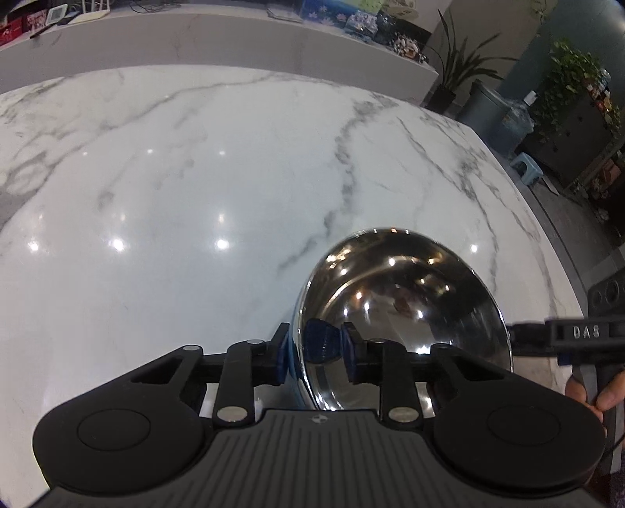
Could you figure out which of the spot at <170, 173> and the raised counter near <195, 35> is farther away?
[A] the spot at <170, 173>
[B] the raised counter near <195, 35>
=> [B] the raised counter near <195, 35>
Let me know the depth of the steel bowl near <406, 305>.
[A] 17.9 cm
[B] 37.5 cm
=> [A] 17.9 cm
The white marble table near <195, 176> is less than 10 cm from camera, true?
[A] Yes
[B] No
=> [B] No
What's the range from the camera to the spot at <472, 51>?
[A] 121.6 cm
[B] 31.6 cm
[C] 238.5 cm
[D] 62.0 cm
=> [A] 121.6 cm
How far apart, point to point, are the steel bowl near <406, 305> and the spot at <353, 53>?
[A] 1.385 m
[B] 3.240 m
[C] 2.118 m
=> [A] 1.385 m
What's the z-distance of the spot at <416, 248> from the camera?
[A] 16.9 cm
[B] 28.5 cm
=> [A] 16.9 cm
